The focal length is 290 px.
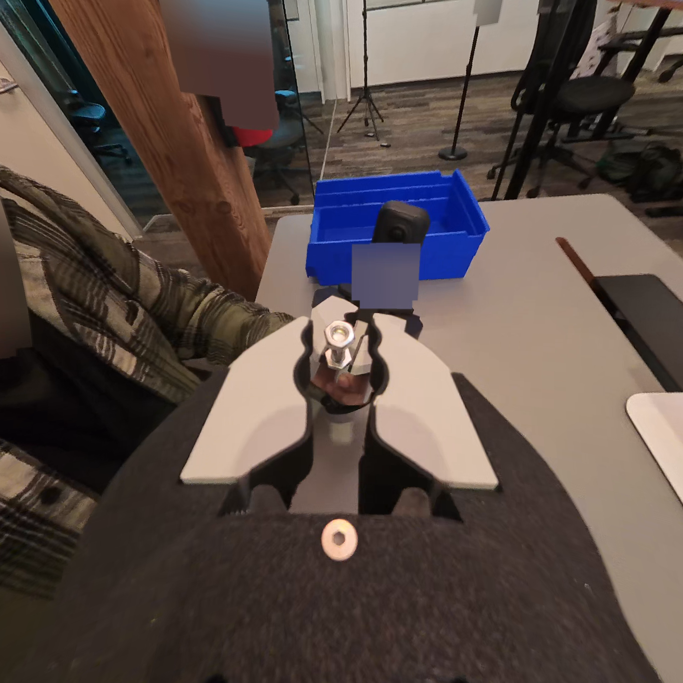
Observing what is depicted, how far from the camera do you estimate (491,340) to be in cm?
43.5

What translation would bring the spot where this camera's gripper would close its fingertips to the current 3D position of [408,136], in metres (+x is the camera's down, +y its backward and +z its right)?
(-2.111, -2.814, 0.696)

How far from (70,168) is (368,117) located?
298.0 centimetres

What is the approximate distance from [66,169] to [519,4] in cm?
509.5

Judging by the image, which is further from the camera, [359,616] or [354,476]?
[354,476]

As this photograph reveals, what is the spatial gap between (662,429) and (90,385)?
0.609 meters

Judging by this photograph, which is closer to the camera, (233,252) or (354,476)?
(354,476)

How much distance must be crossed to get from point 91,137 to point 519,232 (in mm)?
4200

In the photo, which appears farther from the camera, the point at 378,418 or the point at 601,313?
the point at 601,313

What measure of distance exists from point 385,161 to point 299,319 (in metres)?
3.040

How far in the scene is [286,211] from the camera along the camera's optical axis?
2.176m

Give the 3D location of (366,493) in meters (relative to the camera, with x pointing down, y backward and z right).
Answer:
(0.171, -0.323, 0.028)

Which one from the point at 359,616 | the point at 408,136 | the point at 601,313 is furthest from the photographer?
the point at 408,136

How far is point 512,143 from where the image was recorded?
167.8cm

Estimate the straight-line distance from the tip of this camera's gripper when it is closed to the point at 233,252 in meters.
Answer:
0.774

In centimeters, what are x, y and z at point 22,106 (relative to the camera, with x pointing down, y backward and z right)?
(-117.8, -143.4, -159.8)

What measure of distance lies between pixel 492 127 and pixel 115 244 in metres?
3.722

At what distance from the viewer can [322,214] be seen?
2.031 feet

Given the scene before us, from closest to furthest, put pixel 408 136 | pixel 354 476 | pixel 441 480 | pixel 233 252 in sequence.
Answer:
1. pixel 441 480
2. pixel 354 476
3. pixel 233 252
4. pixel 408 136

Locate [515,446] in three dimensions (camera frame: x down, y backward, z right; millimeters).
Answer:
(26, -70, 43)

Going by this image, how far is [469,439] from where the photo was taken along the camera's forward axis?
0.235 ft

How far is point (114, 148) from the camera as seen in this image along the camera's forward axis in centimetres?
302.0

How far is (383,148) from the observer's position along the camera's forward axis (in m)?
2.829

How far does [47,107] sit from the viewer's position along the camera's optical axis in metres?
1.524

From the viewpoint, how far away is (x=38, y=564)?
20.9cm

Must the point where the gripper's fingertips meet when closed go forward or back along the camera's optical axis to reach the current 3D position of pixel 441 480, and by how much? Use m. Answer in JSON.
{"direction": "back", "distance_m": 0.081}

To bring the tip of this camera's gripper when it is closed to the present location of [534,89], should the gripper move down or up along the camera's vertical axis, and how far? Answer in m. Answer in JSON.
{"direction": "up", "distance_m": 1.412}
